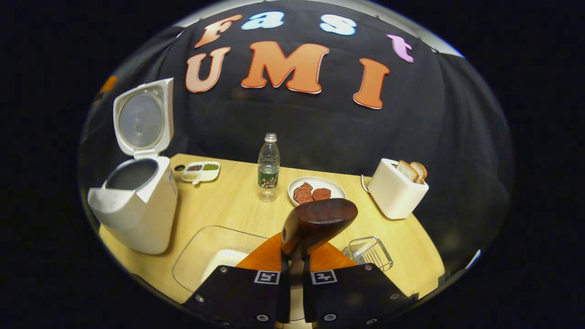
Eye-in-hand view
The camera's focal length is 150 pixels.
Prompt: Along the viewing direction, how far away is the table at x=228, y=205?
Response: Around 0.416 m.

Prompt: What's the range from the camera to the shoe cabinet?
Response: I don't see the shoe cabinet anywhere in the frame.

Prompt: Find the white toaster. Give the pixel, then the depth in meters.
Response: x=393, y=194, 0.407 m

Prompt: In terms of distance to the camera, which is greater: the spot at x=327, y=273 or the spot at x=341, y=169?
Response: Looks like the spot at x=341, y=169.

